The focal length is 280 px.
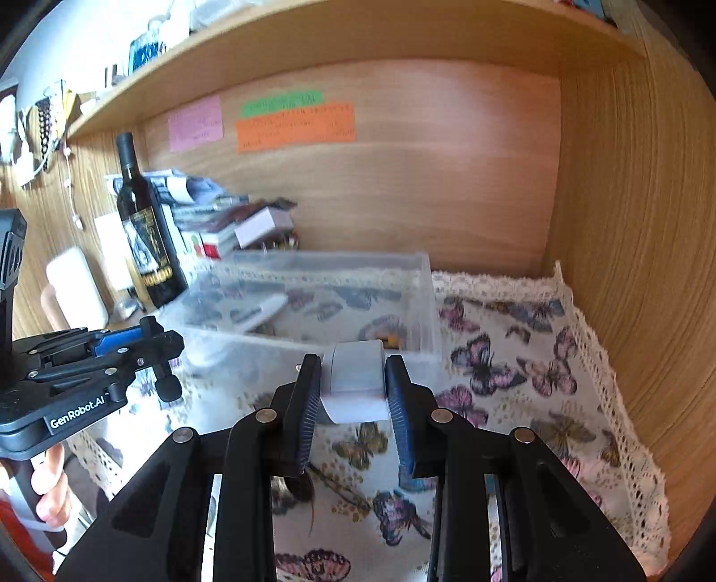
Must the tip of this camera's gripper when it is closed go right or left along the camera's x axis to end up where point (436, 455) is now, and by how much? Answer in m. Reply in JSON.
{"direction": "right", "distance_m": 0.021}

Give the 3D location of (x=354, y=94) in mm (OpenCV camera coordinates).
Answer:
(4, -288, 317)

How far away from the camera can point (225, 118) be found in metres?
0.37

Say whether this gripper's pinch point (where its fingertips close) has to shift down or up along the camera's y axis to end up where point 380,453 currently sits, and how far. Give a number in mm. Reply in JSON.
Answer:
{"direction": "down", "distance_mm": 82}

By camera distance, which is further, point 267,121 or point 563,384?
point 267,121

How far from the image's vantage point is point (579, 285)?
0.839ft

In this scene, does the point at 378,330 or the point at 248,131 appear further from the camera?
the point at 248,131

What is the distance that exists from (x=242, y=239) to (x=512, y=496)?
0.43 meters

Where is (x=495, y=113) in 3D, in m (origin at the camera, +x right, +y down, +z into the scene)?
(0.200, -0.254, 0.282)

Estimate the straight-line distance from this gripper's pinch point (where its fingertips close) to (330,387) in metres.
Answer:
0.02

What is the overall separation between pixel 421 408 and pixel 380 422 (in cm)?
14.5

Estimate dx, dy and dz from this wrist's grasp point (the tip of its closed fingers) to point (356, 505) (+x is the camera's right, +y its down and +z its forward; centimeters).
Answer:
(0.2, 10.5, 2.0)

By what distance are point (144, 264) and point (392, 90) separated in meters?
0.44

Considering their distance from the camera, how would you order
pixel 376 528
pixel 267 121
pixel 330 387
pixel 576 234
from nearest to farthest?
pixel 330 387
pixel 376 528
pixel 576 234
pixel 267 121

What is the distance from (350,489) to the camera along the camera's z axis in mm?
161

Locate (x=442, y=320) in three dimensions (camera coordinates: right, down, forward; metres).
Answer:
(0.107, 0.028, 0.311)

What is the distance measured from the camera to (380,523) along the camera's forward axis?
0.14 m

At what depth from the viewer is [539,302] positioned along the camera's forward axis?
1.016 feet

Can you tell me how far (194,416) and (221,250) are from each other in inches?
10.47

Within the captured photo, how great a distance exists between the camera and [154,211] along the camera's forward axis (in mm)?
314

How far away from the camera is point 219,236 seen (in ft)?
1.25

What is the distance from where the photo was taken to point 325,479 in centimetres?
16.8

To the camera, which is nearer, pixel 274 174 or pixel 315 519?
pixel 315 519

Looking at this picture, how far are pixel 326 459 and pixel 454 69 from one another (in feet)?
1.53

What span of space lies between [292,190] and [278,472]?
430 millimetres

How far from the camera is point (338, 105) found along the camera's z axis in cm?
33.1

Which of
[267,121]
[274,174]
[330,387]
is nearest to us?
[330,387]
